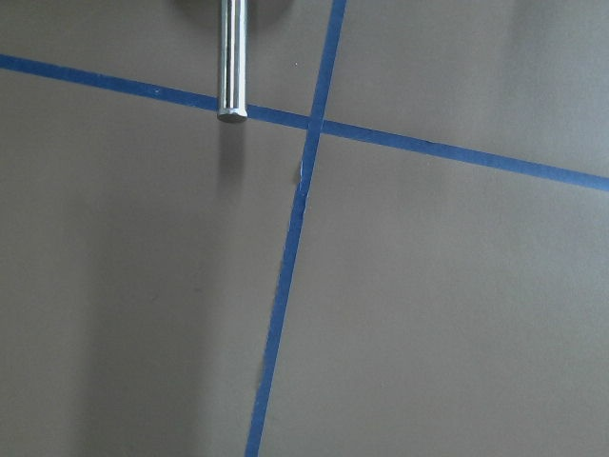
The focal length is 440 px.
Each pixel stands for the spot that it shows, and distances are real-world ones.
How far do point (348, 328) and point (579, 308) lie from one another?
184 millimetres

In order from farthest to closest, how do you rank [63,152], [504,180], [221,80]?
[504,180] → [63,152] → [221,80]

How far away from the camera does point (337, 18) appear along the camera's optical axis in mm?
327

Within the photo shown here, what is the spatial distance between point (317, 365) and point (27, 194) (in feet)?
0.811

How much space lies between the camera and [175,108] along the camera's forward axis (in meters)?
0.322

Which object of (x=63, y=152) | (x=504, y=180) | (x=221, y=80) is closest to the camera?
(x=221, y=80)

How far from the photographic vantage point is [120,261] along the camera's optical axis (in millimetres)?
323

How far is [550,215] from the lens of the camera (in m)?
0.342

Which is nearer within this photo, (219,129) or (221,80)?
(221,80)

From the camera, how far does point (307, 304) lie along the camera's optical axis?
33.3cm

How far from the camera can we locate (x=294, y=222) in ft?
1.083

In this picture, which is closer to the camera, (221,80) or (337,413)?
(221,80)

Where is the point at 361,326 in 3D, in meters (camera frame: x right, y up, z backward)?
(0.042, -0.076, -0.336)

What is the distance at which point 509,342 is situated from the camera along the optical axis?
343 millimetres

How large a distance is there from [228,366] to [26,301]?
0.155m

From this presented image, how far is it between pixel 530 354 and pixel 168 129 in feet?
1.069

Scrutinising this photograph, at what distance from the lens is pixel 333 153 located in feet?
1.083

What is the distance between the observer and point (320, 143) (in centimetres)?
32.9

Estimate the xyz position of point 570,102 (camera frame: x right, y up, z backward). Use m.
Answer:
(0.205, 0.097, -0.340)

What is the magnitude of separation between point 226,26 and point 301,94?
2.93 inches

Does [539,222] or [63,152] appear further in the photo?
[539,222]

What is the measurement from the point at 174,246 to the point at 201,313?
5.4 cm

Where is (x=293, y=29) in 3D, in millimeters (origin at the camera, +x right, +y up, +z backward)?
(-9, 146, -325)
